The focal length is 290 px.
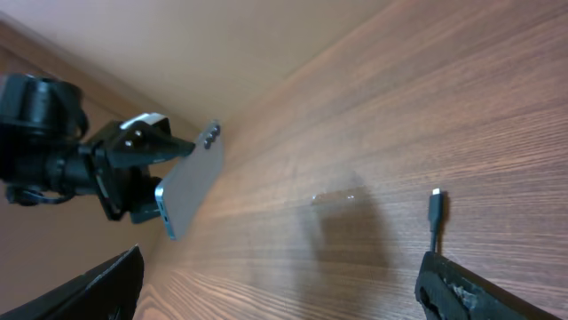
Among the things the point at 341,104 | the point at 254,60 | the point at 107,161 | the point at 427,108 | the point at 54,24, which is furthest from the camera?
the point at 54,24

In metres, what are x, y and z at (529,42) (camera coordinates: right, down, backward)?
(0.228, -0.107, -0.262)

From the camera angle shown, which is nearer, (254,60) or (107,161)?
(107,161)

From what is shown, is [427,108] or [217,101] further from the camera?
[217,101]

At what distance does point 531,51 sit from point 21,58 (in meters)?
1.153

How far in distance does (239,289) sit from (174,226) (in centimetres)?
20.4

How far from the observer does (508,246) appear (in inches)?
7.77

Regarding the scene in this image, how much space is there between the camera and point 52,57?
875 millimetres

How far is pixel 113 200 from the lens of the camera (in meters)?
0.303

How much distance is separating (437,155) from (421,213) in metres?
0.061

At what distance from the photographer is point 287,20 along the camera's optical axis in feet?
1.986

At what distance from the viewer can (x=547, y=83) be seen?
232 millimetres

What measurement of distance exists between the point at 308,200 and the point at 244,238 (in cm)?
15.5

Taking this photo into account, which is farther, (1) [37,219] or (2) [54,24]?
(2) [54,24]

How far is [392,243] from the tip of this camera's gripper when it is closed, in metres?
0.208

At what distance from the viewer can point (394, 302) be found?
0.240 metres

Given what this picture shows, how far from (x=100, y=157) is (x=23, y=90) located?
0.413 ft

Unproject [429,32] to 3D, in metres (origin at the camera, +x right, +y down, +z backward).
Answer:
(0.198, -0.170, -0.383)

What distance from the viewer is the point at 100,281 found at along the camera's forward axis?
73 millimetres

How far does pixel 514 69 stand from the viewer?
26.0 cm

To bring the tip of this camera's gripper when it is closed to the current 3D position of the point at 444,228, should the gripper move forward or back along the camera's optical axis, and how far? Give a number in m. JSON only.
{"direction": "forward", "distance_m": 0.143}

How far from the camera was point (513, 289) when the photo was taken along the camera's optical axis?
18.4cm

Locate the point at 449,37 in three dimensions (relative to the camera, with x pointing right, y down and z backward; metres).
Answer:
(0.204, -0.147, -0.346)

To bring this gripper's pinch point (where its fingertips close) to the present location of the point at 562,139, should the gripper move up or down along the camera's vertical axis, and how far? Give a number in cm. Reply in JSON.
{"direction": "up", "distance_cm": 4.9}

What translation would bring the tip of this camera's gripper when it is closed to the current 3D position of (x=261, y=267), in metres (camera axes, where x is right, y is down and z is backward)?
(-0.028, 0.120, -0.319)

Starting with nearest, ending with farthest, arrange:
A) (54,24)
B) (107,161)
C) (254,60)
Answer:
1. (107,161)
2. (254,60)
3. (54,24)

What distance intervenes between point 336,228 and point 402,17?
35.0cm
